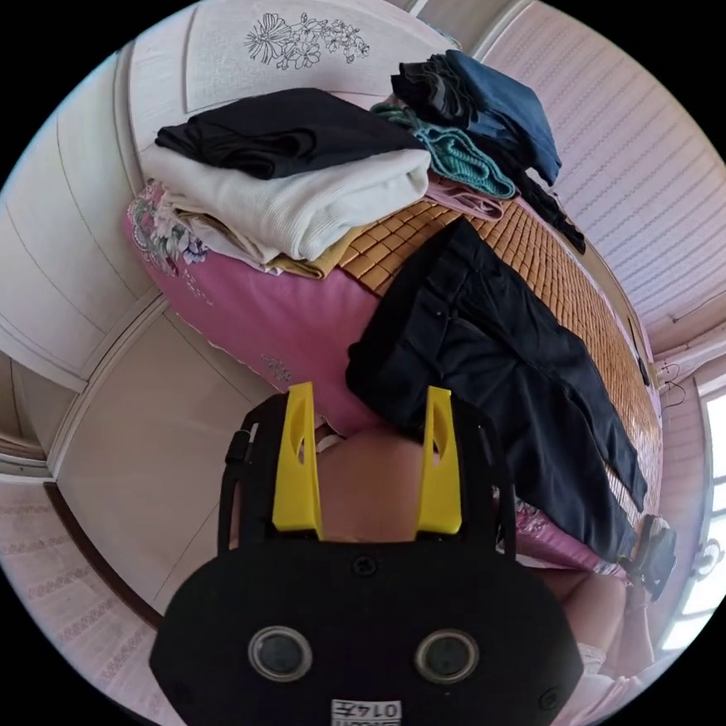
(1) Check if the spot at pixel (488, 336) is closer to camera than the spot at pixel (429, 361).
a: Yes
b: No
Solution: b
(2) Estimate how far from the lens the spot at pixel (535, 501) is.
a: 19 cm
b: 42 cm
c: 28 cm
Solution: c
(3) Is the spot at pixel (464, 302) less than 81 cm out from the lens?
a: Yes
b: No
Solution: a
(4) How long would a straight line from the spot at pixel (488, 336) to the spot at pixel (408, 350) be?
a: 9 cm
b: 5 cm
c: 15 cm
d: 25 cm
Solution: c
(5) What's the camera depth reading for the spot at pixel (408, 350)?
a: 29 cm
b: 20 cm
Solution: a
